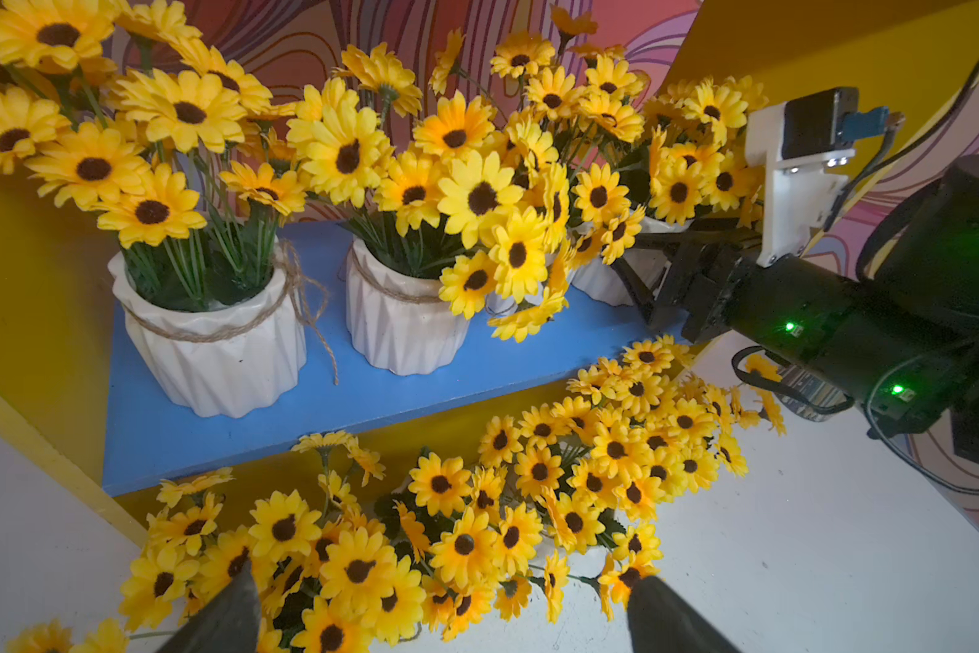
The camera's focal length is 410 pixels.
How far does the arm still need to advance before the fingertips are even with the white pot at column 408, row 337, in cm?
approximately 18.0 cm
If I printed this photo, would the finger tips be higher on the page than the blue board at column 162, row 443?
no
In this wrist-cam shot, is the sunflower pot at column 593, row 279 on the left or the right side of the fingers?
right
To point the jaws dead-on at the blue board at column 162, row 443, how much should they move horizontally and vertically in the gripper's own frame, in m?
left 0.160 m, down 0.057 m
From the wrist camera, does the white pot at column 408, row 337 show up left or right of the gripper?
left
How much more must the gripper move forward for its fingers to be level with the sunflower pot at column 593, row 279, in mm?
approximately 307 mm
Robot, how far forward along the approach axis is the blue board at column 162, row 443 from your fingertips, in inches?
approximately 5.1 in
